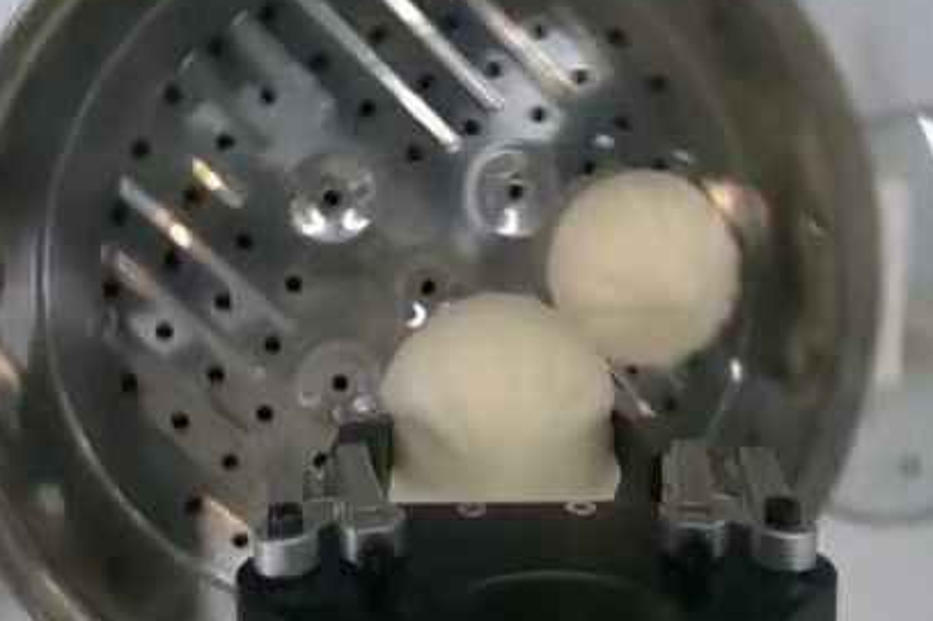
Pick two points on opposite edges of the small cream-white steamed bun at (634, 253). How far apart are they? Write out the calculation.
True span ≈ 7.2 cm
Endpoints: (576, 198), (717, 332)
Span in pixels = √((717 − 576)² + (332 − 198)²) = 195 px
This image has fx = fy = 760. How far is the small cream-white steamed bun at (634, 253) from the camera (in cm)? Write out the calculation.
Distance from the camera = focal length × true span / span in pixels = 760 × 7.2 / 195 = 28.1 cm
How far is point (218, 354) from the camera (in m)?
0.285
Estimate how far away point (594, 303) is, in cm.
27.5
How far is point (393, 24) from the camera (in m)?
0.279
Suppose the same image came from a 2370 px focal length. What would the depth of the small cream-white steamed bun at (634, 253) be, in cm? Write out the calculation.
Distance from the camera = focal length × true span / span in pixels = 2370 × 7.2 / 195 = 87.5 cm
